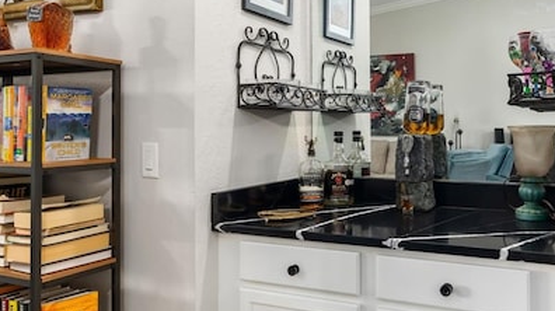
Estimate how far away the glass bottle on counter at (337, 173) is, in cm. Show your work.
Opposite edges: (339, 131), (339, 206)
True size ≈ 30.8 cm
Apparent size = 206 − 131 = 75 px
Focal length ≈ 580 px
Distance from the camera = focal length × true size / apparent size = 580 × 30.8 / 75 = 238.2 cm
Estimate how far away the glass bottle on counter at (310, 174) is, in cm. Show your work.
Opposite edges: (313, 139), (310, 209)
True size ≈ 27.8 cm
Apparent size = √((313 − 310)² + (209 − 139)²) = 70 px
Distance from the camera = focal length × true size / apparent size = 580 × 27.8 / 70 = 230.3 cm
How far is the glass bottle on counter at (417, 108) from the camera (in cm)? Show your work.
Opposite edges: (418, 81), (414, 134)
True size ≈ 20.0 cm
Apparent size = √((418 − 414)² + (134 − 81)²) = 53 px
Distance from the camera = focal length × true size / apparent size = 580 × 20.0 / 53 = 218.9 cm
